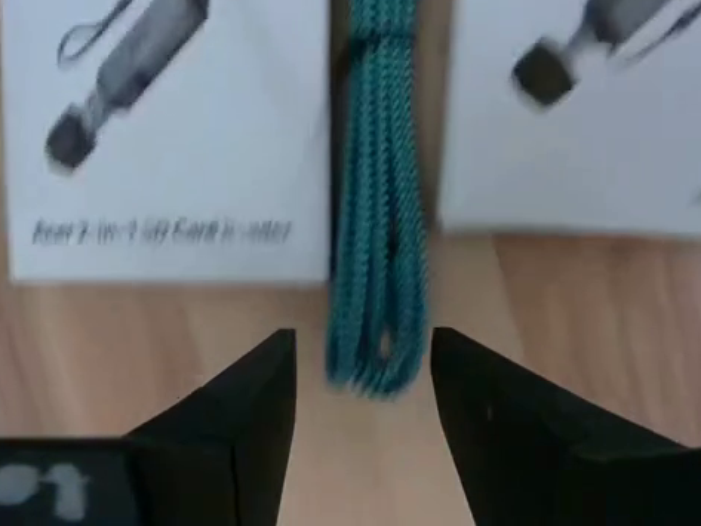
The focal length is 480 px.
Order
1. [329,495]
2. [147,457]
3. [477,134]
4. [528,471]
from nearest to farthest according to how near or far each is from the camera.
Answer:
[147,457]
[528,471]
[477,134]
[329,495]

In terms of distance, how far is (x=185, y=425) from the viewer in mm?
62

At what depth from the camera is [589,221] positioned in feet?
0.374

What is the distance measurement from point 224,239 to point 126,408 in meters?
0.064

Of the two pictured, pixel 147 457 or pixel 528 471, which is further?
pixel 528 471

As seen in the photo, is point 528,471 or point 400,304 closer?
point 528,471

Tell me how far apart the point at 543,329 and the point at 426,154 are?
56 mm

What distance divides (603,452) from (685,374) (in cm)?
9.4

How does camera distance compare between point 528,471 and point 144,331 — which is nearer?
point 528,471

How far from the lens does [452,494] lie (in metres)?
0.135

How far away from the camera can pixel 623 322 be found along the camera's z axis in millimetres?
130

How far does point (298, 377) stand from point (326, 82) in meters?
0.079

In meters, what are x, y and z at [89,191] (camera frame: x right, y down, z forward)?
(-0.066, -0.018, 0.118)

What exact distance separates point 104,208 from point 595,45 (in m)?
0.123

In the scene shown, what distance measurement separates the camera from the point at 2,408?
0.459 feet

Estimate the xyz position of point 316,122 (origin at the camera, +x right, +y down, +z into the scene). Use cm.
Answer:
(-0.8, -3.4, 11.5)

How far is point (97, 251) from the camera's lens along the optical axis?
0.119 metres

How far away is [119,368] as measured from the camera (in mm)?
137

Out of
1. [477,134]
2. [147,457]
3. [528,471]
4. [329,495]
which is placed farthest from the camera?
[329,495]

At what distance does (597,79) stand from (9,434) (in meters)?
0.189

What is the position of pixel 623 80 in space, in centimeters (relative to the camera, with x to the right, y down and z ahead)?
(6.2, -4.1, 11.2)

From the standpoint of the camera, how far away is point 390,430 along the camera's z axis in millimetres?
135

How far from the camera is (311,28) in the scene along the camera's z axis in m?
0.114
